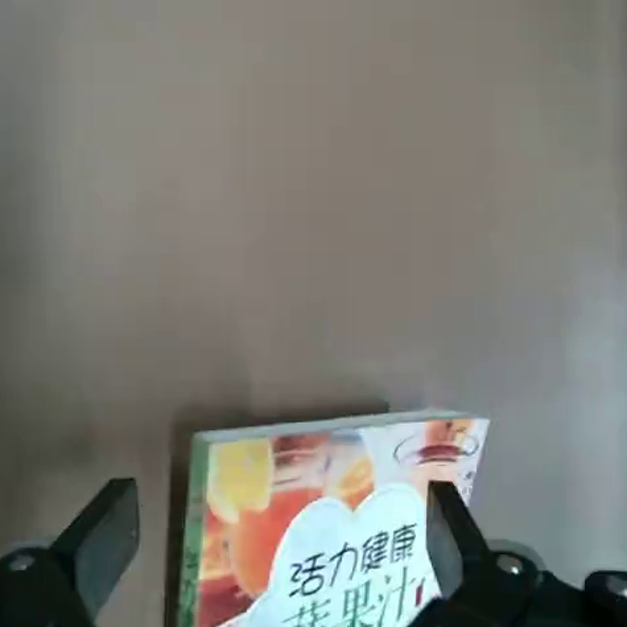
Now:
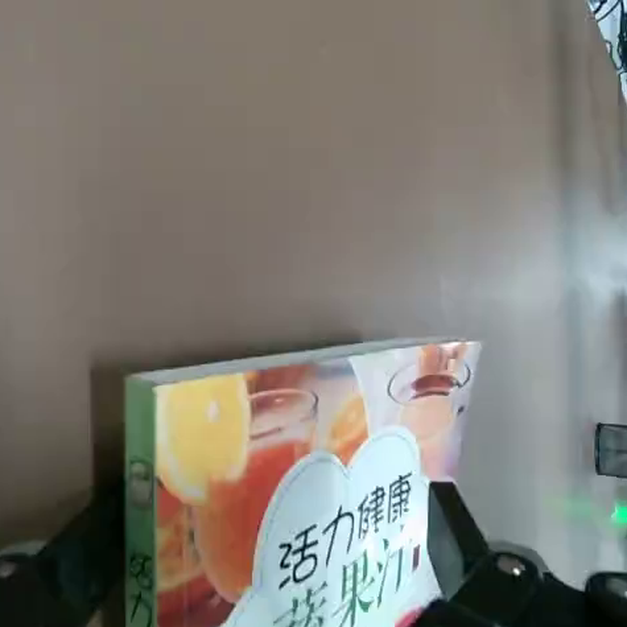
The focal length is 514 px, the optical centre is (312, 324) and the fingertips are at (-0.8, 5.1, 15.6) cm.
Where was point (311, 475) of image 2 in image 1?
[321, 515]
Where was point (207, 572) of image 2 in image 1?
[235, 572]
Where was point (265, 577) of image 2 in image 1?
[278, 585]
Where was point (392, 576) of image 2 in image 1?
[393, 607]
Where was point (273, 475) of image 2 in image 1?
[291, 511]
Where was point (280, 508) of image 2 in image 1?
[294, 536]
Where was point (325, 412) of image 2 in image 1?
[336, 468]
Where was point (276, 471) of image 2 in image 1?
[293, 509]
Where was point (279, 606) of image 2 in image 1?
[288, 610]
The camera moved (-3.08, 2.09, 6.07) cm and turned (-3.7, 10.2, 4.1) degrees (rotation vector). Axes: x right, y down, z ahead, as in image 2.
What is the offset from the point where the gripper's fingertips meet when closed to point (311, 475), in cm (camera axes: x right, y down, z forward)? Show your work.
In image 1: (321, 515)
Lens distortion: small
Without the rotation = (321, 515) rotated by (3.7, -10.2, -4.1) degrees = (242, 482)
Parallax in x = 242 - 311 = -69 px
Pixels from centre = 242 - 312 = -70 px
Depth = (focal length · move right - pixels from centre · move ahead) / parallax = (514 · (-3.08) - (-70) · 6.07) / (-69) = (-1583.12 - (-424.9)) / (-69) = -1158.22 / (-69) = 16.8 cm
Right of the camera = (x - centre x) · depth / focal length = (311 - 312) · 16.8 / 514 = 0.0 cm
Down from the camera = (y - centre y) · depth / focal length = (475 - 324) · 16.8 / 514 = 4.9 cm
From the fingertips = (right, down, depth) - fingertips = (0.0, 4.9, 16.8) - (-0.8, 5.1, 15.6) = (0.8, -0.2, 1.2) cm
Between the fingers? maybe
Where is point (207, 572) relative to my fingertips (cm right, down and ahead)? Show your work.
In image 1: (235, 572)
Lens distortion: small
Without the rotation = (235, 572) rotated by (3.7, -10.2, -4.1) degrees = (159, 549)
Parallax in x = 159 - 207 = -48 px
Pixels from centre = 159 - 312 = -153 px
Depth = (focal length · move right - pixels from centre · move ahead) / parallax = (514 · (-3.08) - (-153) · 6.07) / (-48) = (-1583.12 - (-928.71)) / (-48) = -654.41 / (-48) = 13.6 cm
Right of the camera = (x - centre x) · depth / focal length = (207 - 312) · 13.6 / 514 = -2.8 cm
Down from the camera = (y - centre y) · depth / focal length = (572 - 324) · 13.6 / 514 = 6.6 cm
From the fingertips = (right, down, depth) - fingertips = (-2.8, 6.6, 13.6) - (-0.8, 5.1, 15.6) = (-2.0, 1.5, -2.0) cm
Between the fingers? maybe
